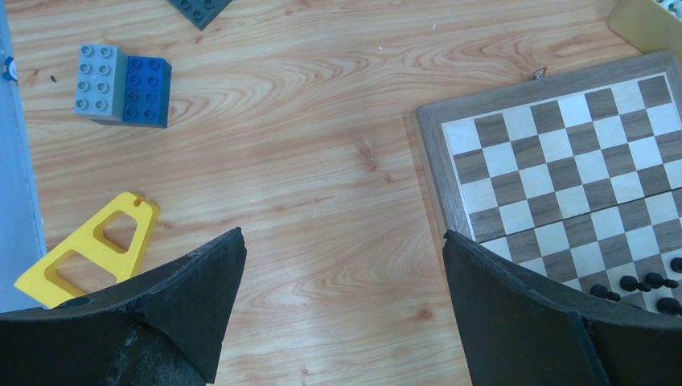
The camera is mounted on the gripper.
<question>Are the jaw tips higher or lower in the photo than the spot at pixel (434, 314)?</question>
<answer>higher</answer>
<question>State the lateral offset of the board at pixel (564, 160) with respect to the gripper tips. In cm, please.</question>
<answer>right 21.9 cm</answer>
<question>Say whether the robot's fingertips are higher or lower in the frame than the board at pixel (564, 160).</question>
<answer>lower</answer>
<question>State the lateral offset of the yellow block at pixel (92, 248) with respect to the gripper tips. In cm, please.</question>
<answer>left 23.2 cm</answer>
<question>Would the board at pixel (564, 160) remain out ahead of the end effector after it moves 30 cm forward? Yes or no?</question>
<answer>no</answer>
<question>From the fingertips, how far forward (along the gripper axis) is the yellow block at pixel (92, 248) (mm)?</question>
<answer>80 mm</answer>
